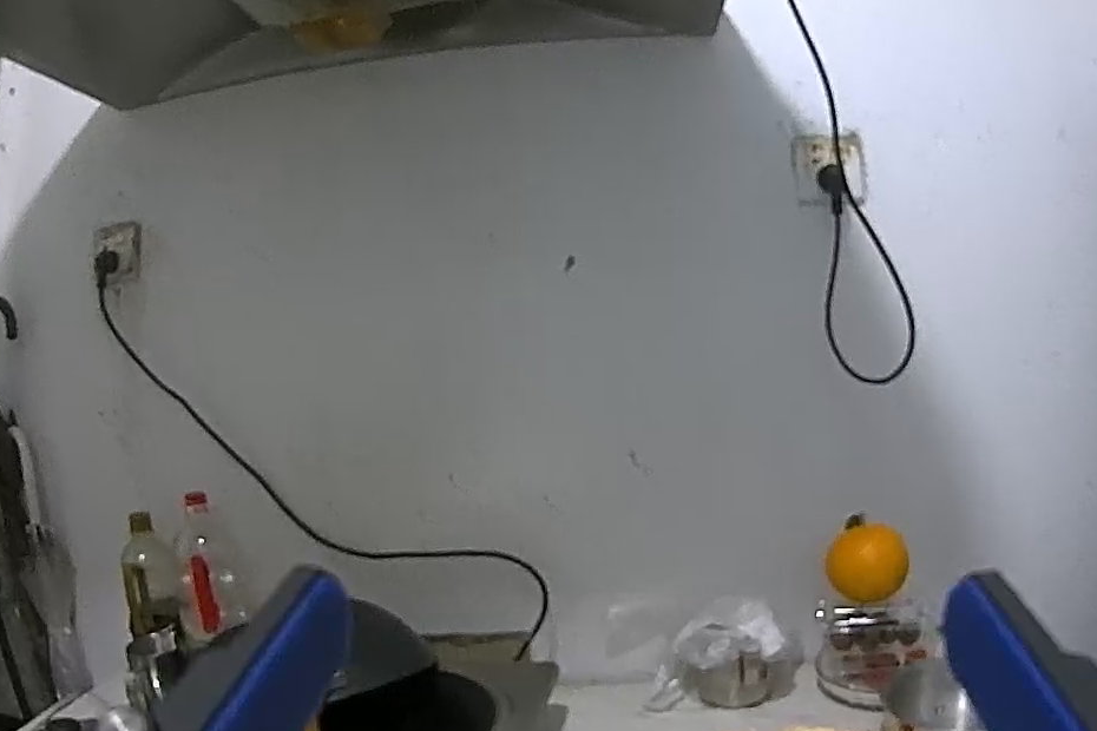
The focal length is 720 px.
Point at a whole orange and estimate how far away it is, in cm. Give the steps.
Pixel: (865, 562)
Endpoints: (843, 597), (892, 528)
Span in the image = √((892 − 843)² + (597 − 528)²) = 85 px
Real span ≈ 9.2 cm
Depth = focal length × real span / span in the image = 720 × 9.2 / 85 = 77.9 cm
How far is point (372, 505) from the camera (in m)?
0.87
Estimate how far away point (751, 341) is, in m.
0.88
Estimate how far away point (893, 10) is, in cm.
87.6
